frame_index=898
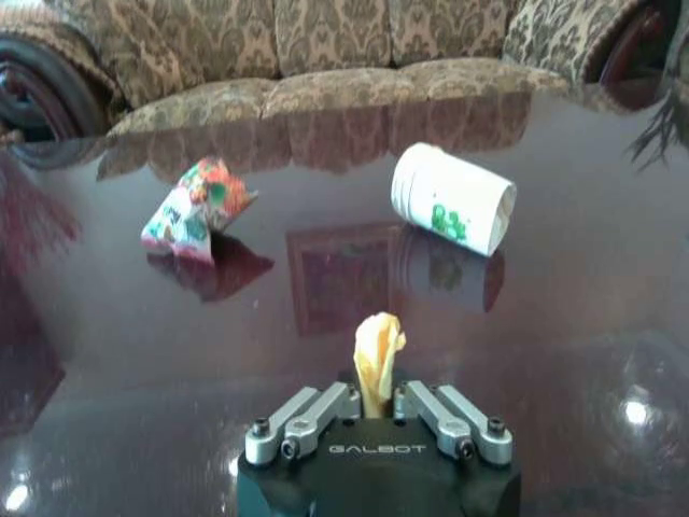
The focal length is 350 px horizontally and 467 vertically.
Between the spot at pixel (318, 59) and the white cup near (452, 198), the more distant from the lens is the spot at pixel (318, 59).
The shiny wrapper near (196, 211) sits 36cm from the camera.
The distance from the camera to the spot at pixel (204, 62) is 161cm.
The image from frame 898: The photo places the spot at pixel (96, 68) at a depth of 121cm.
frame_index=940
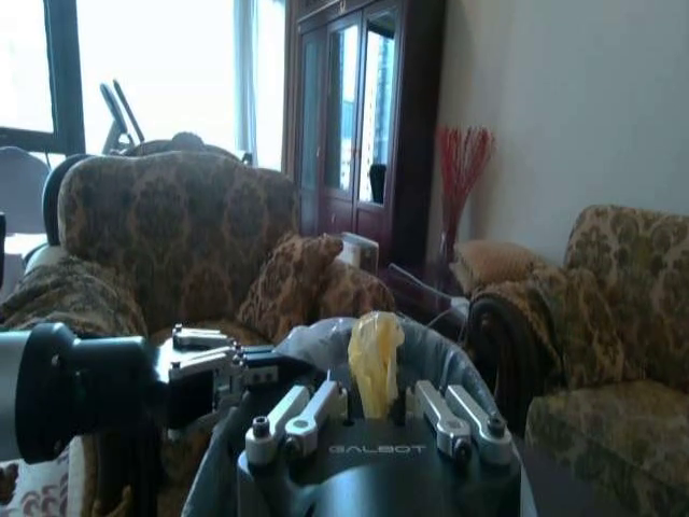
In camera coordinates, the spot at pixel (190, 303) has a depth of 154cm.
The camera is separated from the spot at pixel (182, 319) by 152cm.
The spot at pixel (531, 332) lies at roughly 137cm from the camera.
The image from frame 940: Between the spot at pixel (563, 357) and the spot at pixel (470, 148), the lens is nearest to the spot at pixel (563, 357).
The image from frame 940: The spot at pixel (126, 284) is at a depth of 139cm.
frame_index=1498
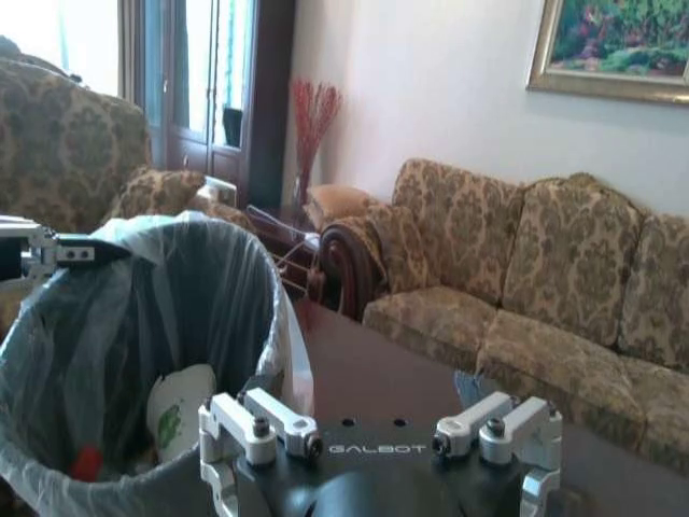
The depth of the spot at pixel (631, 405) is 125cm.
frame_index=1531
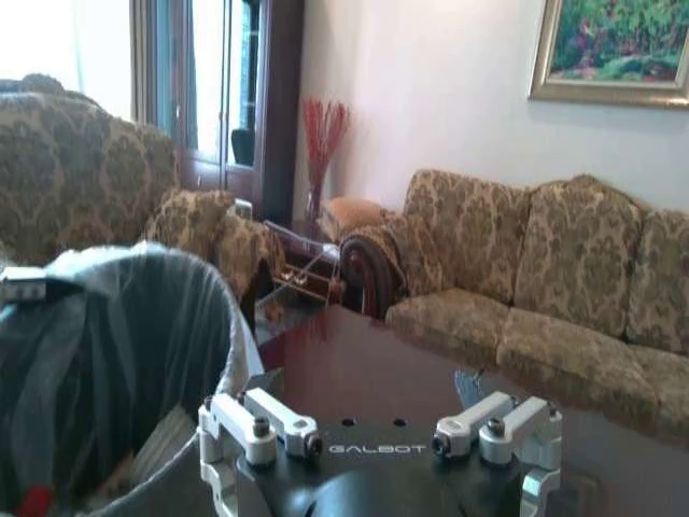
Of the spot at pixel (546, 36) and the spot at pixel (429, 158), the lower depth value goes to the spot at pixel (546, 36).
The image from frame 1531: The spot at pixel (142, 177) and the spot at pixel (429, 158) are 186cm apart.
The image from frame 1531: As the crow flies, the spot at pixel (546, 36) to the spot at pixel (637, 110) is 60cm.
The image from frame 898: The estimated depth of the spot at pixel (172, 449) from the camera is 22cm.
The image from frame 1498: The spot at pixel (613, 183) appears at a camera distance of 194cm.
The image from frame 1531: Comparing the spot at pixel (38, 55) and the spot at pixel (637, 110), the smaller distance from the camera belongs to the spot at pixel (637, 110).
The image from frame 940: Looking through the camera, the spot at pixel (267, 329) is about 145cm away.
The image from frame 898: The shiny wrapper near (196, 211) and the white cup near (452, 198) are 26cm apart.
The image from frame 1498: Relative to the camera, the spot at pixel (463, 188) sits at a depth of 207cm.
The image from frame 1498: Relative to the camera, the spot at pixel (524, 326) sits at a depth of 170cm.
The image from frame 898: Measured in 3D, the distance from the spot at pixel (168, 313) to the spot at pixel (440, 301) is 25cm.
